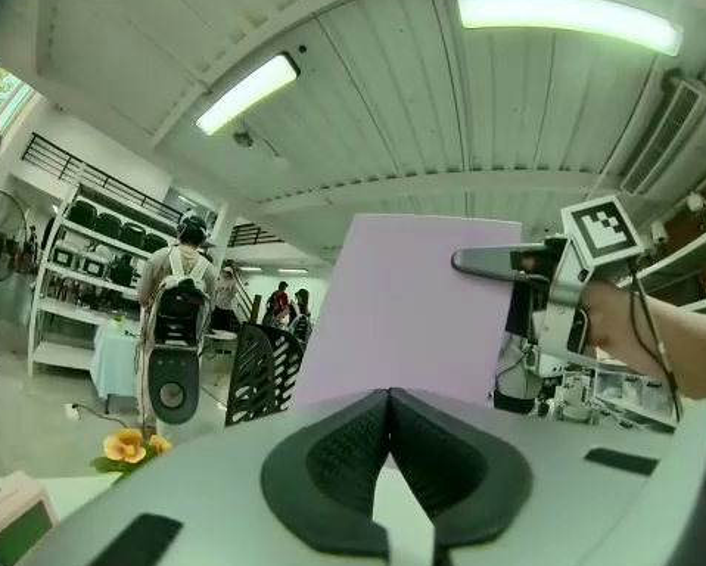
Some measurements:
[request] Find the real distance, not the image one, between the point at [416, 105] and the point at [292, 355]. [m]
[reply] 2.02
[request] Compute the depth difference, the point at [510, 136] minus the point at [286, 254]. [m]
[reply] -3.78
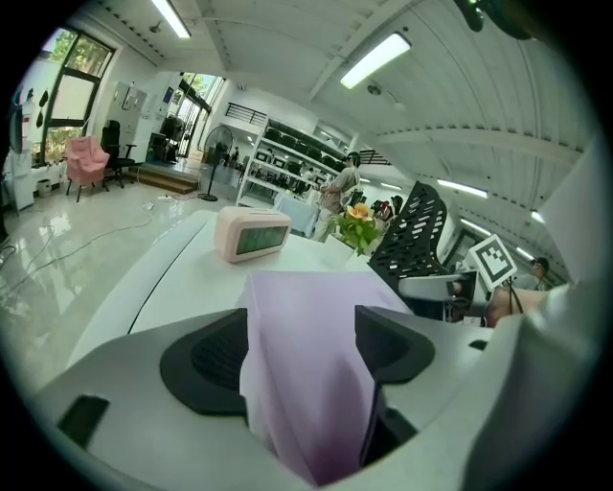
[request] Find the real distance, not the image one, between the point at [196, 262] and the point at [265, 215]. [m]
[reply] 0.12
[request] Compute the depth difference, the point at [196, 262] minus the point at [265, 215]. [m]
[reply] -0.05
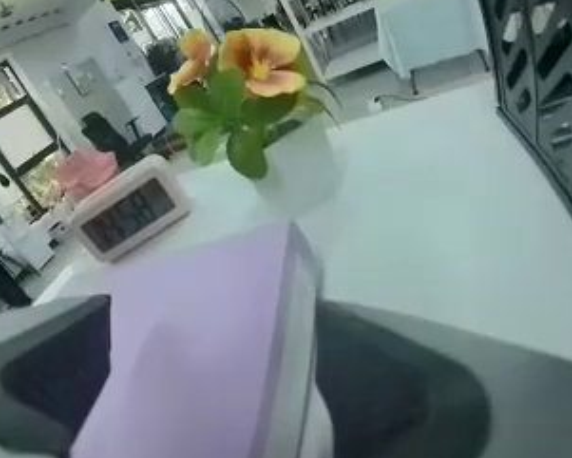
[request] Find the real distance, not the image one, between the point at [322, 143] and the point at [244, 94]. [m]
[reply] 0.08
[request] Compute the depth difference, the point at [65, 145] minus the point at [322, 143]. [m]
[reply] 3.15
